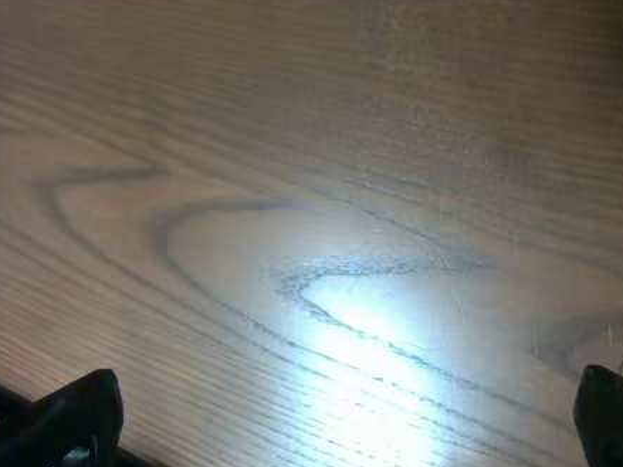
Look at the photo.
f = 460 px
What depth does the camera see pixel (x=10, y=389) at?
About 36.6 cm.
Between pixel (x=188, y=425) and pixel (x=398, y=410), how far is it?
About 14.3 cm.
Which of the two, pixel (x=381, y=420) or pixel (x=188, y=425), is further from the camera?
Pixel (x=188, y=425).
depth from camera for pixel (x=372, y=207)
About 24.1 cm.
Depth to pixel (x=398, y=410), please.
About 24.9 cm.
